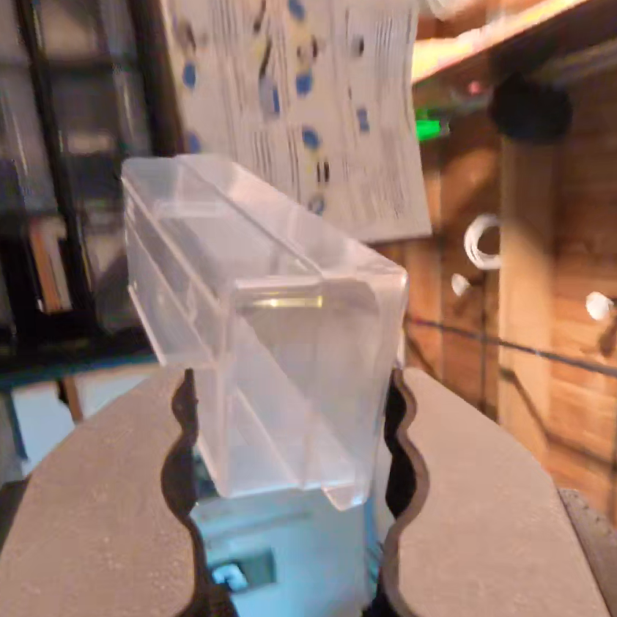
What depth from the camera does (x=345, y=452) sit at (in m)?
0.129

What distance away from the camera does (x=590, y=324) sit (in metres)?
3.426

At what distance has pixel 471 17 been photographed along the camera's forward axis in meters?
3.760

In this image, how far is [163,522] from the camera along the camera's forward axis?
0.080m

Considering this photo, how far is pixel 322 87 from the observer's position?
0.731 metres

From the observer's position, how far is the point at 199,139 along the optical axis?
0.646 meters

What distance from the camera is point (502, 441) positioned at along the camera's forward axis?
0.100 meters

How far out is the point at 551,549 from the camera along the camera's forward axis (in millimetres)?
77

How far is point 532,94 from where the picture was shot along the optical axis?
304.0 centimetres
